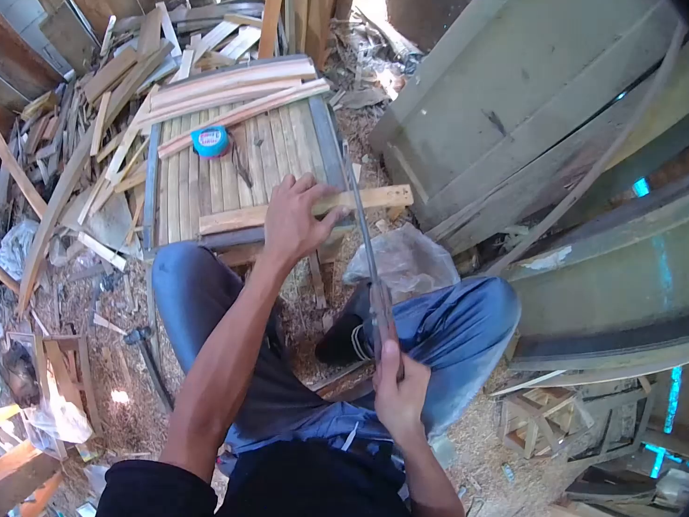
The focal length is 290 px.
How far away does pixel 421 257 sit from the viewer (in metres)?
0.73

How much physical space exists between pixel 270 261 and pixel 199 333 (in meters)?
0.13

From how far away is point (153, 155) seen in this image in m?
0.41

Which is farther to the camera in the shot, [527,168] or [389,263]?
[389,263]

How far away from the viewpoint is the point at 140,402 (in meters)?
0.65

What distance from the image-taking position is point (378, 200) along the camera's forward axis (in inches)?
16.34

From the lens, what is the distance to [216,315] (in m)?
0.32

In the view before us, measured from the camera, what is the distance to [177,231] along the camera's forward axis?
0.40 meters

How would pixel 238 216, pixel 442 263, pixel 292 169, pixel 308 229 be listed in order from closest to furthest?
pixel 308 229, pixel 238 216, pixel 292 169, pixel 442 263

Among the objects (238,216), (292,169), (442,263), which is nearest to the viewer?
(238,216)

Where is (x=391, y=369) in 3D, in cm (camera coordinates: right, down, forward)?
(5.3, 12.0, 29.5)

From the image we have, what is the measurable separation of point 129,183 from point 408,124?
32.82 inches

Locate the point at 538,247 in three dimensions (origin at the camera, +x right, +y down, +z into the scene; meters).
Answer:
(0.453, -0.028, 0.559)

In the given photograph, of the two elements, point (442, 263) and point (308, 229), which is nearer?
point (308, 229)

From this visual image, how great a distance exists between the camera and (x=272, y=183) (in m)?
0.43

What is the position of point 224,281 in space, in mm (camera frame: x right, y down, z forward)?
(-152, 29, 342)

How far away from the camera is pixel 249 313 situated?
30.9 centimetres

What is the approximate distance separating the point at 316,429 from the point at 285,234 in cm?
28.7

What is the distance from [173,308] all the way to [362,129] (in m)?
0.81

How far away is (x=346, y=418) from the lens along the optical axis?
0.39m

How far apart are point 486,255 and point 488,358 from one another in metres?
0.52

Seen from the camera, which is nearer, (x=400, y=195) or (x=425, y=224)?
(x=400, y=195)

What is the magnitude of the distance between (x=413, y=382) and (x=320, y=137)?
391 mm
